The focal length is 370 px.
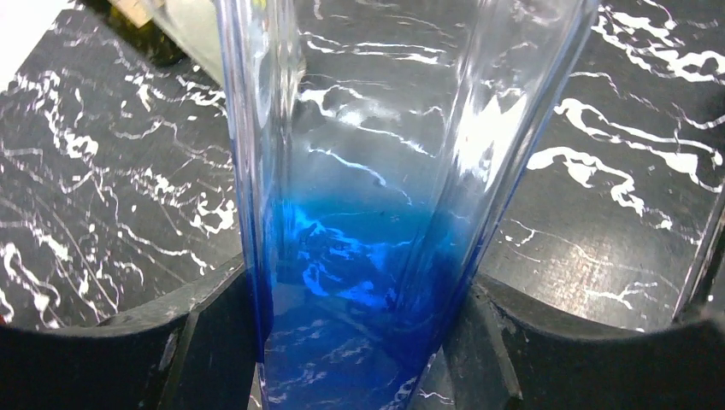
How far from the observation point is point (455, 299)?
118 mm

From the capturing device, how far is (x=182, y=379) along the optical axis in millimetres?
74

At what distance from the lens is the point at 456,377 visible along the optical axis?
11.7 centimetres

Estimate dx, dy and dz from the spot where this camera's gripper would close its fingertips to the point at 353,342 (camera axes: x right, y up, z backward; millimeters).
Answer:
(2, -15, 60)

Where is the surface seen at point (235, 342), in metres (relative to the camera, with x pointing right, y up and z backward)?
(-0.035, -0.039, -0.108)

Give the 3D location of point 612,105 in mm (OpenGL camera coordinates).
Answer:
(188, 76, -268)

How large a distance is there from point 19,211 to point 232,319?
1.396 ft

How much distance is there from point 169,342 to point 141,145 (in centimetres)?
36.1

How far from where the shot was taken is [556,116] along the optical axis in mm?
275

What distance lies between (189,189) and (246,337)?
25.8 cm

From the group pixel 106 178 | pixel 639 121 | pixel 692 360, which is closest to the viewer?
pixel 692 360

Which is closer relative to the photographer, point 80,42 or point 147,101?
point 147,101

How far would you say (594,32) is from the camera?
0.288 metres

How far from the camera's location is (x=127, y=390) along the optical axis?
5.8cm

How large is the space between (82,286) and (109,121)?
0.173 meters

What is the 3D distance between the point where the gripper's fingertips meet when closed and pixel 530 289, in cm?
15.8

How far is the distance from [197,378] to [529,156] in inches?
10.29

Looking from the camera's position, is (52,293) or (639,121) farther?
(52,293)

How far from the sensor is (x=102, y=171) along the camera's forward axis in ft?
1.222

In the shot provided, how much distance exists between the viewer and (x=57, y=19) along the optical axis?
46.7 cm

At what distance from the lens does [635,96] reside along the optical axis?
26.6 cm

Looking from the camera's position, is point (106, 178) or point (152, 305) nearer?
point (152, 305)

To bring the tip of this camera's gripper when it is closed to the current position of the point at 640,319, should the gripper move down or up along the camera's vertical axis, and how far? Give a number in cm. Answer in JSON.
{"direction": "down", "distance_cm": 5.1}

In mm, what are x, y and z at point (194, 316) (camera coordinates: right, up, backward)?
(-35, -24, -80)

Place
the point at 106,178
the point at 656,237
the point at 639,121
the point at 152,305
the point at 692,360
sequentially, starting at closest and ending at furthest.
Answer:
1. the point at 692,360
2. the point at 152,305
3. the point at 656,237
4. the point at 639,121
5. the point at 106,178

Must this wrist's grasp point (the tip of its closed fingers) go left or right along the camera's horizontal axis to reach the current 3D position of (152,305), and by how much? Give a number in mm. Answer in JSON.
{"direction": "left", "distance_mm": 45}

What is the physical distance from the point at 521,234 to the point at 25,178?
19.60 inches
